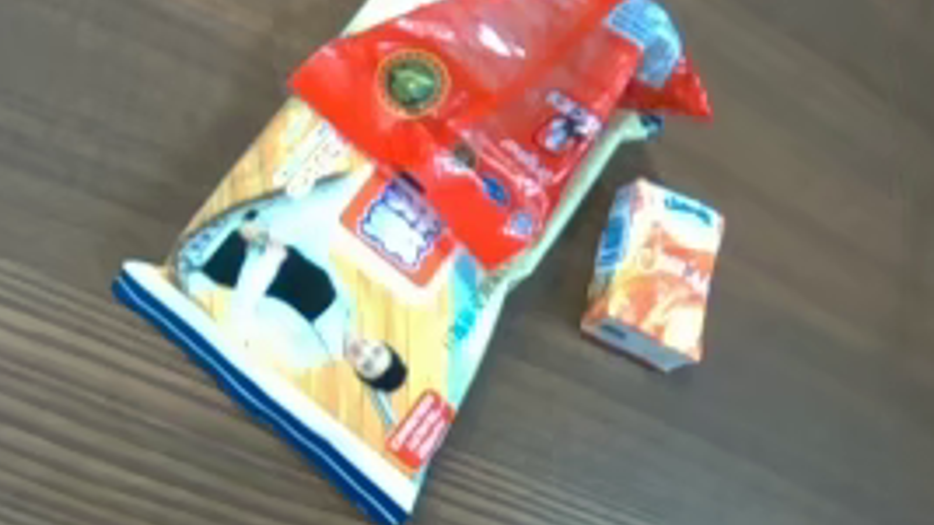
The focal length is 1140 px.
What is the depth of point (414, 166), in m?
0.423
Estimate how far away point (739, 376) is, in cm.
54.9
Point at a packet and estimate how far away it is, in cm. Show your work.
Pixel: (320, 295)
Endpoints: (248, 151), (498, 311)
Apparent span = sqrt((498 - 248)^2 + (311 - 151)^2) = 297 px
Real span ≈ 11.2 cm
Depth = focal length * real span / apparent span = 1140 * 11.2 / 297 = 43.0 cm
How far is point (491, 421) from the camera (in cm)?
47.9
